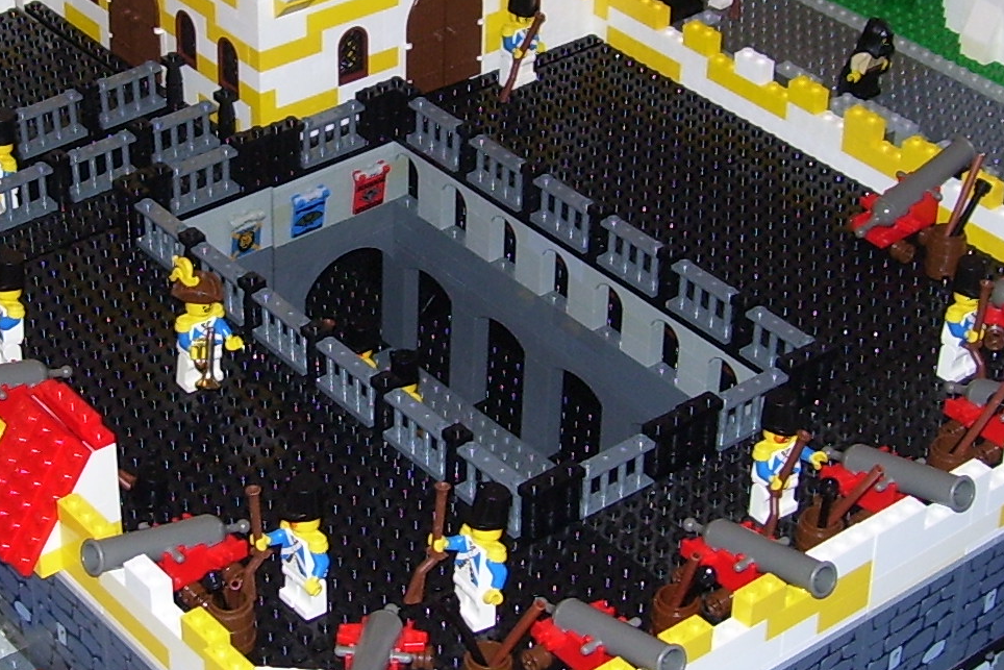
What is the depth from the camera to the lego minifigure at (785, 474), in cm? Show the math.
Opposite edges: (794, 408), (752, 523)
Real size parallel to the image plane ≈ 4.0 cm
Size in pixels = √((794 − 752)² + (523 − 408)²) = 122 px
Focal length ≈ 2490 px
Distance from the camera = focal length × real size / size in pixels = 2490 × 4.0 / 122 = 81.6 cm
